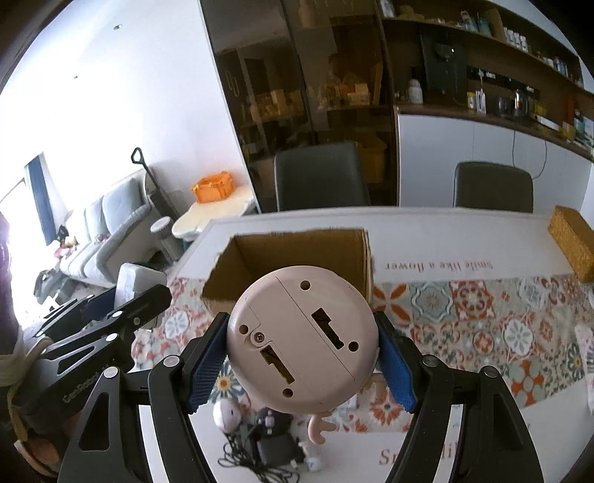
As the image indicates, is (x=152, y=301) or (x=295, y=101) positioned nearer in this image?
(x=152, y=301)

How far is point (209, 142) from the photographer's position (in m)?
1.506

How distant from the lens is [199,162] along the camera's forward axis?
1631mm

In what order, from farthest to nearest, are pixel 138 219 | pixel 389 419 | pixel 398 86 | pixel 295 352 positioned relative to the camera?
pixel 138 219 → pixel 398 86 → pixel 389 419 → pixel 295 352

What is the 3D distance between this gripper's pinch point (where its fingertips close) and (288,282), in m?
0.043

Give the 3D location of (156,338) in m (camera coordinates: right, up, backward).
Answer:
(-0.340, -0.195, -0.438)

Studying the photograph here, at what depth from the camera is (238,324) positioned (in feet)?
0.299

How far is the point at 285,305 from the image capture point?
9.2 cm

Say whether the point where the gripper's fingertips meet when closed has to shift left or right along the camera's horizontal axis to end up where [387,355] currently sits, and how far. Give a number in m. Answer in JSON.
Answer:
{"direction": "right", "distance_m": 0.034}

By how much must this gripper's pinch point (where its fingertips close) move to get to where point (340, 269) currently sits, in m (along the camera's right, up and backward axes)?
(0.068, 0.012, -0.264)

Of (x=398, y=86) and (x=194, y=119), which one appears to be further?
(x=194, y=119)

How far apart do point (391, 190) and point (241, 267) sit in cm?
108.2

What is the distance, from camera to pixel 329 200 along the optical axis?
96.1 cm

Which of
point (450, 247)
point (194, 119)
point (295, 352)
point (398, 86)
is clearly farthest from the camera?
point (194, 119)

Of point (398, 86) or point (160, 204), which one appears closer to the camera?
point (398, 86)

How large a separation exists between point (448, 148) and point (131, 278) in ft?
3.844

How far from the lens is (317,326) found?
88mm

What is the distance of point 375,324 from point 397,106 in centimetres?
107.4

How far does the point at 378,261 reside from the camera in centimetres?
49.3

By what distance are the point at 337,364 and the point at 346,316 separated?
20 millimetres

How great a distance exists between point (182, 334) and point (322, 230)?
37.2 centimetres

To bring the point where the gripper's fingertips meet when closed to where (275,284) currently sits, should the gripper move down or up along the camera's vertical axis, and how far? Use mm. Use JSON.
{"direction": "up", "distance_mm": 24}

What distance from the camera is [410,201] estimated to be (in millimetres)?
1052

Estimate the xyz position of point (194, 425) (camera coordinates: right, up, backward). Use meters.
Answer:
(-0.181, -0.290, -0.281)

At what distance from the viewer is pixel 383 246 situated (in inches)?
20.74

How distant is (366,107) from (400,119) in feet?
0.744

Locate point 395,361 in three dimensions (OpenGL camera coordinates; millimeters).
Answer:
(36, -40, -75)
